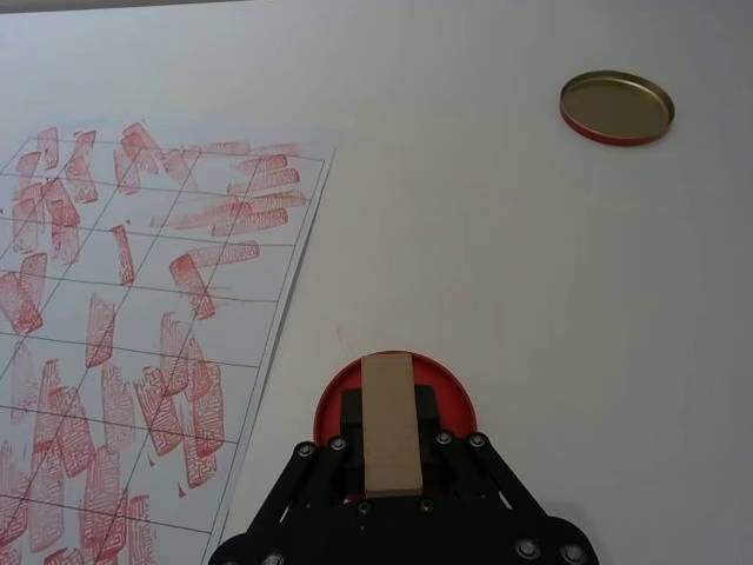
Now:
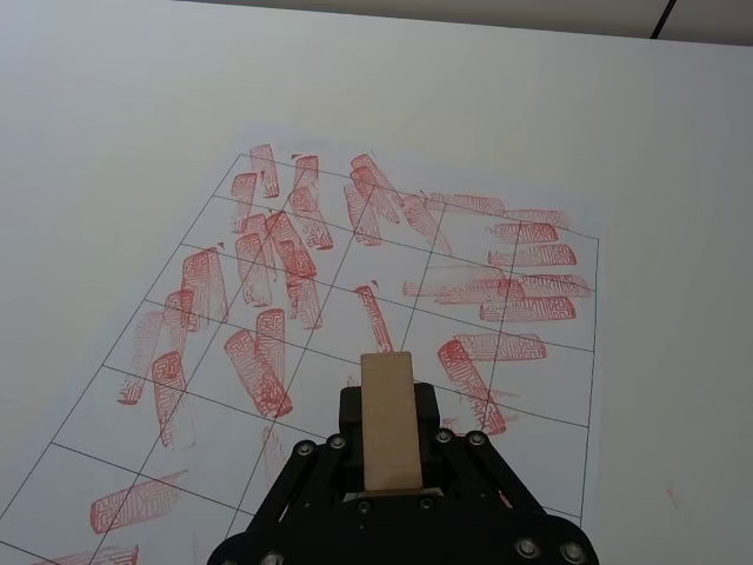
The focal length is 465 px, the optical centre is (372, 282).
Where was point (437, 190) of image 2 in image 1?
[192, 142]
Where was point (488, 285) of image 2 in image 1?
[223, 209]
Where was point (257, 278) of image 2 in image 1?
[27, 232]
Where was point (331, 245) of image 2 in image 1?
[96, 198]
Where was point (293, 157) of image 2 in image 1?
[75, 134]
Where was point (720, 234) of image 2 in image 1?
[431, 142]
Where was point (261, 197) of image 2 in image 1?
[42, 169]
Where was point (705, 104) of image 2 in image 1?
[440, 40]
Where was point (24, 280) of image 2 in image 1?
out of view
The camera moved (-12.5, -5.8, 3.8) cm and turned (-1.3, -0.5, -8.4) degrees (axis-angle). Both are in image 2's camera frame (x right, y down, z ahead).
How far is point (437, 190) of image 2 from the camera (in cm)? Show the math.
Match in image 1: (192, 142)
Lens distortion: small
Corrected for the turn = (192, 142) rotated by (1.3, 0.5, 8.4) degrees = (218, 106)
Parallax in x = 218 - 437 = -219 px
Pixels from centre = 218 - 372 = -154 px
Depth = (focal length * move right - pixels from centre * move ahead) / parallax = (465 * (-12.5) - (-154) * 3.8) / (-219) = (-5812.5 - (-585.2)) / (-219) = -5227.3 / (-219) = 23.9 cm
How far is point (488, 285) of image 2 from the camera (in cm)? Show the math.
Match in image 1: (223, 209)
Lens distortion: small
Corrected for the turn = (223, 209) rotated by (1.3, 0.5, 8.4) degrees = (240, 178)
Parallax in x = 240 - 488 = -248 px
Pixels from centre = 240 - 372 = -132 px
Depth = (focal length * move right - pixels from centre * move ahead) / parallax = (465 * (-12.5) - (-132) * 3.8) / (-248) = (-5812.5 - (-501.6)) / (-248) = -5310.9 / (-248) = 21.4 cm
